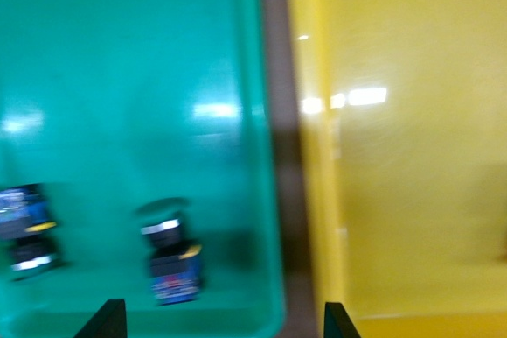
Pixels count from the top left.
With the yellow tray at (412, 63) as the goal, is the required motion of the green tray at (117, 91) to the left or to the right in the image?
Right.
Considering only down and up in the image, which one brings the gripper closer to the green tray at (117, 91)?
Up.
